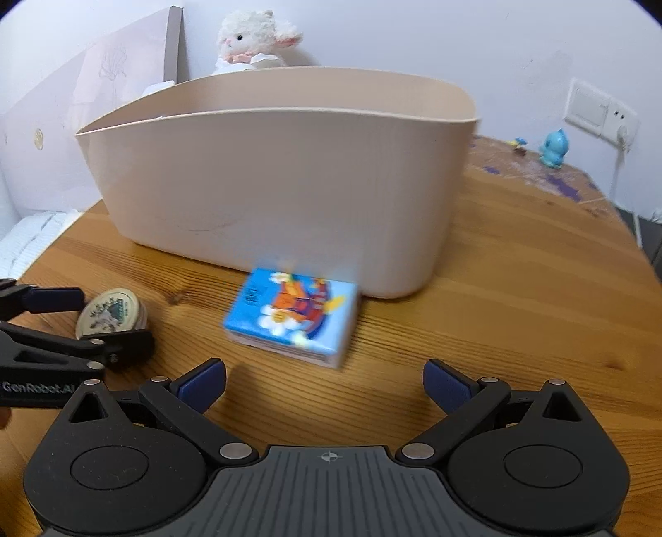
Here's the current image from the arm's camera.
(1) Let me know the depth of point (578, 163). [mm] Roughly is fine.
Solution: 424 mm
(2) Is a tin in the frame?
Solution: yes
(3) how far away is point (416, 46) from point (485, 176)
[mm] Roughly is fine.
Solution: 290 mm
